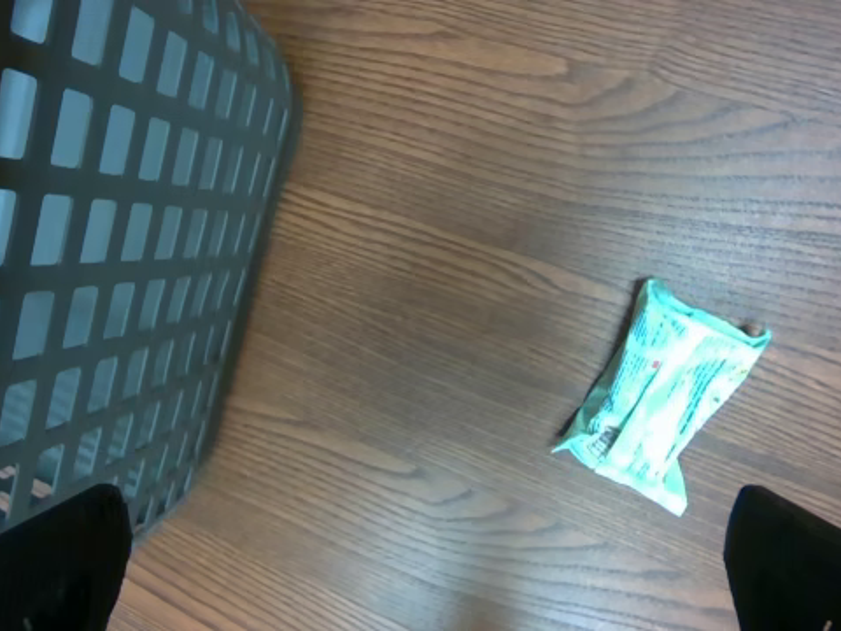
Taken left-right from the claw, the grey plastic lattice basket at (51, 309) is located 0.14 m to the left.
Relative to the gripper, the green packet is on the right.
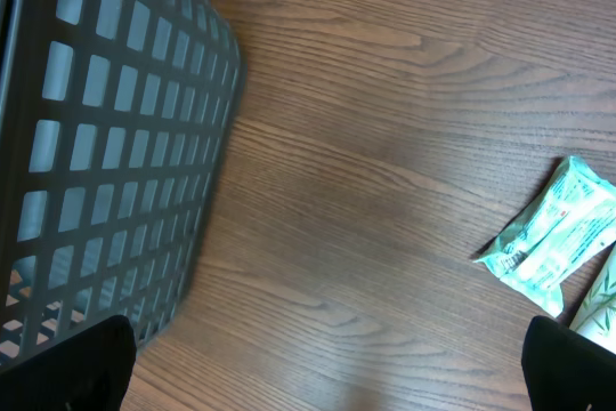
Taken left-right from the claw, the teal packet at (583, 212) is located 0.22 m to the right.
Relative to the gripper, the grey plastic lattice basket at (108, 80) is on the left.
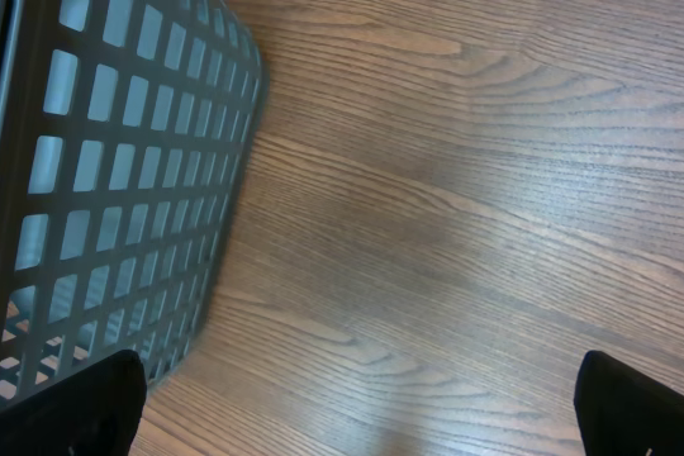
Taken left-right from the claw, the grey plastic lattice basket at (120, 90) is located 0.11 m to the left.
